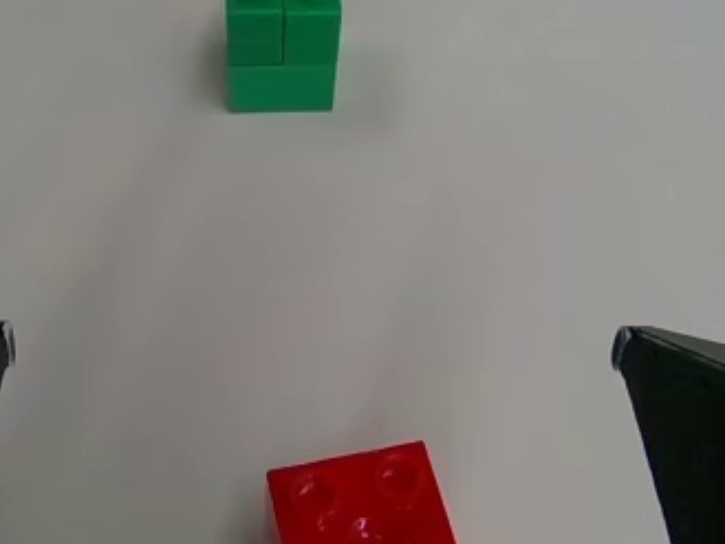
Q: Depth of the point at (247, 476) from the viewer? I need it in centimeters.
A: 18.9 cm
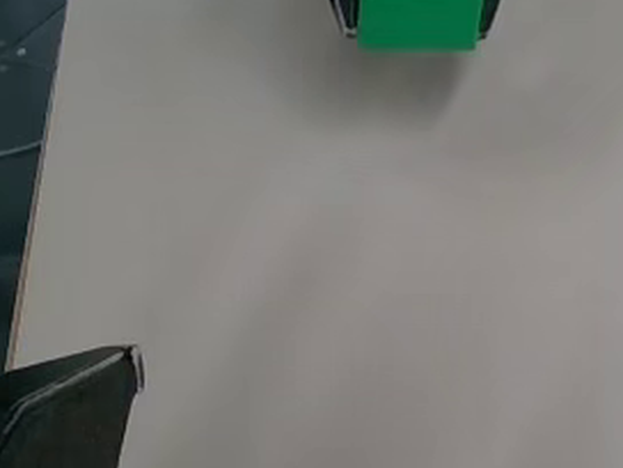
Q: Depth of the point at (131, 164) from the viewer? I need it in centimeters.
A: 25.9 cm
